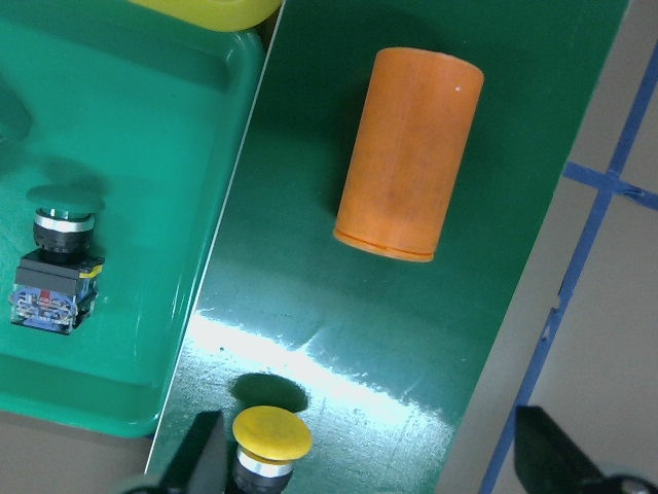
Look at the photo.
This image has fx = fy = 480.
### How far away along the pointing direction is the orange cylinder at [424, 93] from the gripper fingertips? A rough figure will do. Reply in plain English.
The approach-axis offset between the TCP and the orange cylinder at [424, 93] is 0.03 metres.

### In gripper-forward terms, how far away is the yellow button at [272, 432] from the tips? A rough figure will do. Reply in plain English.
Moving straight along its axis, the tool tip reaches the level of the yellow button at [272, 432] after 0.06 metres.

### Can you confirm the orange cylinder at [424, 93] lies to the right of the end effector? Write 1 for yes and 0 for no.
1

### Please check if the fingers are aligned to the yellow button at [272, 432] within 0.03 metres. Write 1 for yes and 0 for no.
0

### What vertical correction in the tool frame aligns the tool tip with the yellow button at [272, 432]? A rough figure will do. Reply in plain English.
In the tool frame, the vertical correction needed to align with the yellow button at [272, 432] is 0.04 metres down.

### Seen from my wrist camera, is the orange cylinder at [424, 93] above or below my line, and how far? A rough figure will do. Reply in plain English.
To line the gripper up with the orange cylinder at [424, 93] in its own frame, it must move 0.11 metres up.

